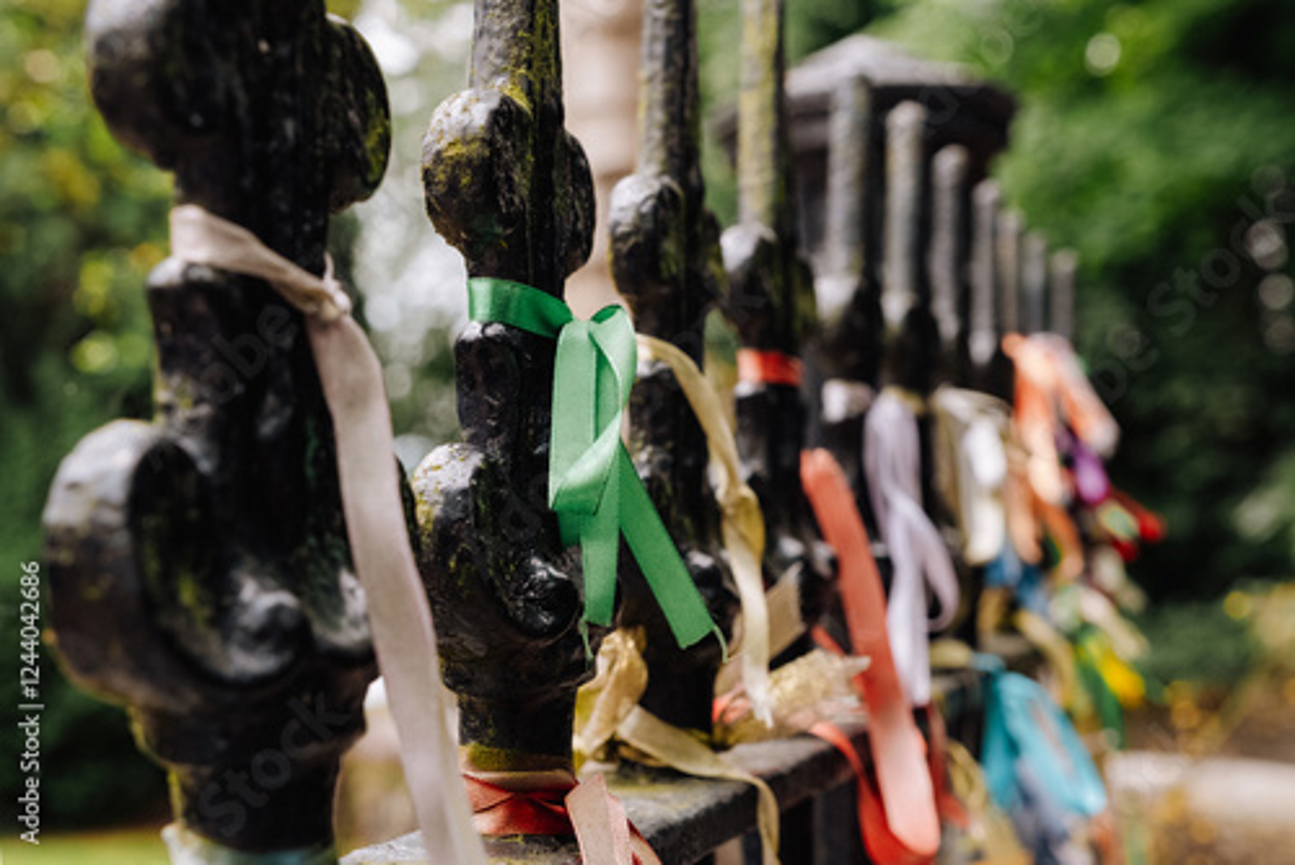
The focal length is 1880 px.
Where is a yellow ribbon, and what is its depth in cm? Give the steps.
Position in the image: (731, 521)
Endpoints: (679, 350), (767, 718)
Apparent size = √((767 - 679)² + (718 - 350)²) = 378 px
Physical size ≈ 16.1 cm
Depth = focal length · physical size / apparent size = 1880 · 16.1 / 378 = 80.1 cm
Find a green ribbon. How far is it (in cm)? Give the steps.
Position in the image: (596, 454)
Endpoints: (529, 286), (682, 646)
Apparent size = √((682 - 529)² + (646 - 286)²) = 391 px
Physical size ≈ 14.0 cm
Depth = focal length · physical size / apparent size = 1880 · 14.0 / 391 = 67.3 cm
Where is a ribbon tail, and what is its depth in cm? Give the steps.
Position in the image: (661, 560)
Endpoints: (617, 454), (726, 653)
Apparent size = √((726 - 617)² + (653 - 454)²) = 227 px
Physical size ≈ 8.4 cm
Depth = focal length · physical size / apparent size = 1880 · 8.4 / 227 = 69.6 cm
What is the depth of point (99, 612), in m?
0.53
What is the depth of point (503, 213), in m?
0.66
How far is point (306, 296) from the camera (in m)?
0.57
